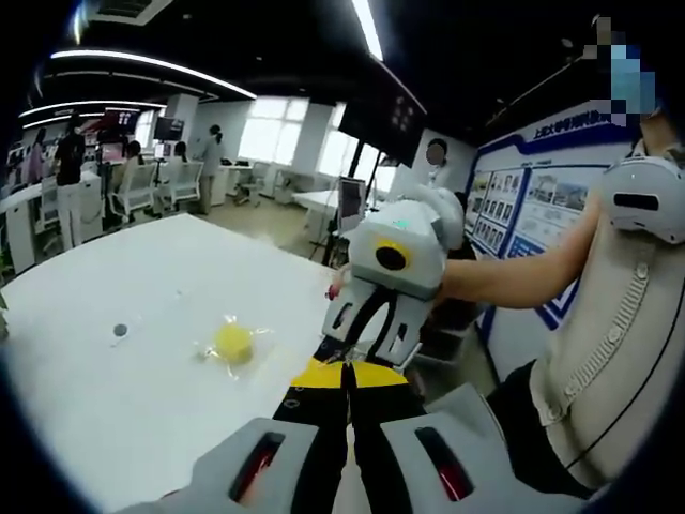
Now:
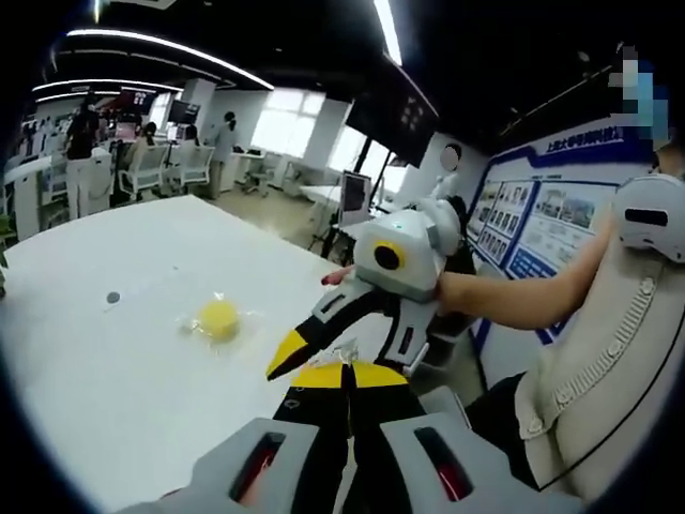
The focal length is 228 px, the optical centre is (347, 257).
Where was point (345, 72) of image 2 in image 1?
[327, 75]
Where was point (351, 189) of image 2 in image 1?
[347, 194]
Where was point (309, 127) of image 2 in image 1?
[295, 134]
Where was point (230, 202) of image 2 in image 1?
[222, 216]
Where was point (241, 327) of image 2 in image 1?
[255, 347]
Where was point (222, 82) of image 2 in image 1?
[204, 96]
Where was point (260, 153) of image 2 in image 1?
[248, 164]
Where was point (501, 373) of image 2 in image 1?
[509, 361]
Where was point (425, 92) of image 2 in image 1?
[413, 91]
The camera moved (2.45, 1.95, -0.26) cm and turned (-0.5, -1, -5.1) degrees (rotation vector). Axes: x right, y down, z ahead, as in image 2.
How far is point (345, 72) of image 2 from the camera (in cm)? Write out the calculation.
Match in image 1: (327, 75)
Lens distortion: too large to triangulate
Estimated depth ≈ 310.4 cm
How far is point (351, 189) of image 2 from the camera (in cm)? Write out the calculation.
Match in image 1: (347, 194)
Lens distortion: small
Without the rotation = (347, 194) rotated by (0.5, 1, 5.1) degrees = (357, 192)
Parallax in x = 357 - 351 = 6 px, too small to triangulate
Estimated depth ≈ 98.0 cm
